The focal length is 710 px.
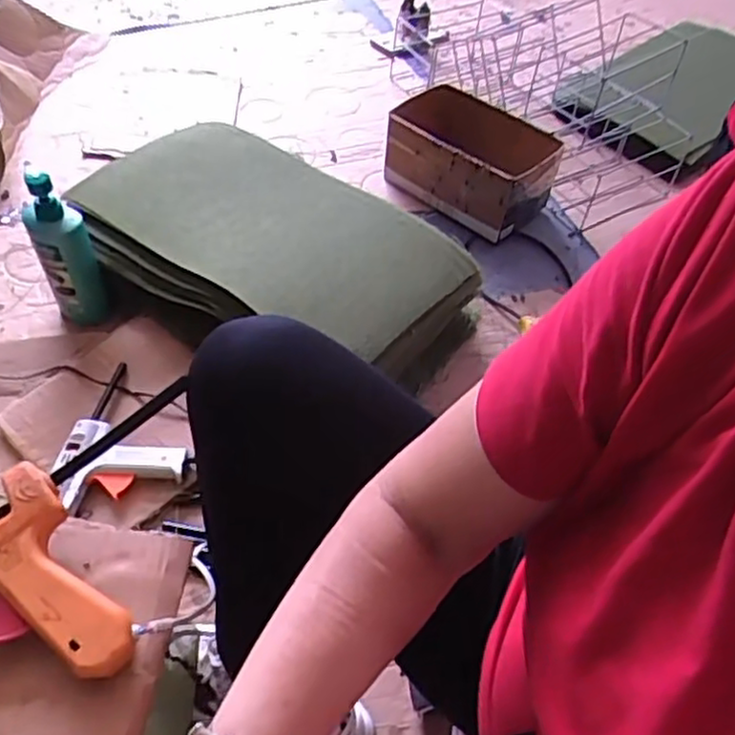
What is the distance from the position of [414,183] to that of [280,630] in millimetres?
1071

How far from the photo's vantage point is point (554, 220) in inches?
53.87

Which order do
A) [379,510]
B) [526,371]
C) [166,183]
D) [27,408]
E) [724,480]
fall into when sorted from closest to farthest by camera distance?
[724,480], [526,371], [379,510], [27,408], [166,183]

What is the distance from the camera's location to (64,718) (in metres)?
0.467

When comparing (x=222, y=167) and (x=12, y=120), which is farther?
(x=12, y=120)

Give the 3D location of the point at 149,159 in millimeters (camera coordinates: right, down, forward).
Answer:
(-367, -349, 1196)

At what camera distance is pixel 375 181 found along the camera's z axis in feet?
4.627

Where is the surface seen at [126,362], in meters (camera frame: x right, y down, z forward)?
(-0.347, -0.008, 1.025)

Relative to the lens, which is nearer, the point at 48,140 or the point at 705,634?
the point at 705,634

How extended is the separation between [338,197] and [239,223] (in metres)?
0.170

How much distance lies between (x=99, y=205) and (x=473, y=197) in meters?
0.634

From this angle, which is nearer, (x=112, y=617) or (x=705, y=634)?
(x=705, y=634)

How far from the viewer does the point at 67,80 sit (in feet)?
4.977

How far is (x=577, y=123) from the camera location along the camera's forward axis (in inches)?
54.03

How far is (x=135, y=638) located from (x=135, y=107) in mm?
1268

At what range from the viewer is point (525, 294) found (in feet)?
4.022

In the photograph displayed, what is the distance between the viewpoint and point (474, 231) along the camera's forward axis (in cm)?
130.8

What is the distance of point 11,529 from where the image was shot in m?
0.499

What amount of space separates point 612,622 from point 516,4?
197.2 cm

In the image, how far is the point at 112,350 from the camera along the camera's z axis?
103.2 cm

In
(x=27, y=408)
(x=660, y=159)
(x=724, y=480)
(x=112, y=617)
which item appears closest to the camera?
(x=724, y=480)

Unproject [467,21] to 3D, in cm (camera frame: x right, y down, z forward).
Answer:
(24.2, -84.0, 172.6)

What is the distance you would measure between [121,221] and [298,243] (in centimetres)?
27.0
